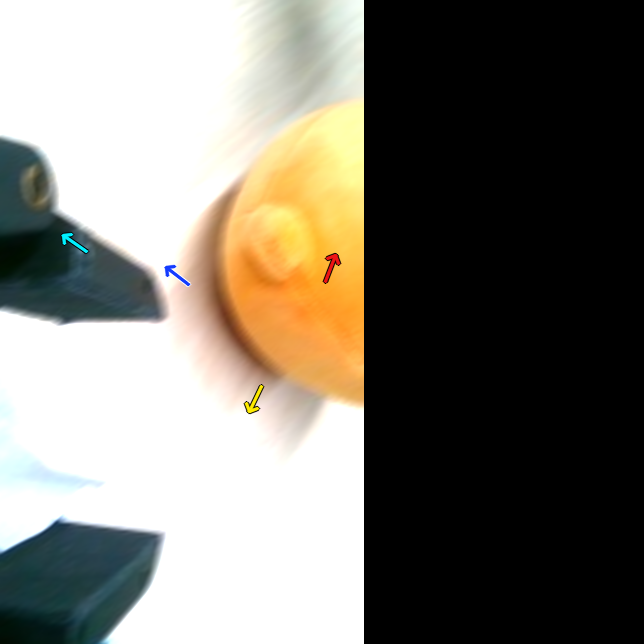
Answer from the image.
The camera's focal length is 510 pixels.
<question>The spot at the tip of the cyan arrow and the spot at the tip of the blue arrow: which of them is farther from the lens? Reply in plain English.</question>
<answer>That's the spot at the tip of the blue arrow.</answer>
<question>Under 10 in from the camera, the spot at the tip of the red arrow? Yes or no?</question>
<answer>Yes</answer>
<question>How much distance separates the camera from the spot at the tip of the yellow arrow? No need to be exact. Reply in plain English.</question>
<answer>10 in or so.</answer>
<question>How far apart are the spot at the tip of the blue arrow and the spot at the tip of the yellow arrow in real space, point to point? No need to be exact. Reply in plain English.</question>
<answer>The distance is about 3 in.</answer>
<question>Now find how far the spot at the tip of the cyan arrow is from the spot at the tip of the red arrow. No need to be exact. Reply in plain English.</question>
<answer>They're about 6 in apart.</answer>
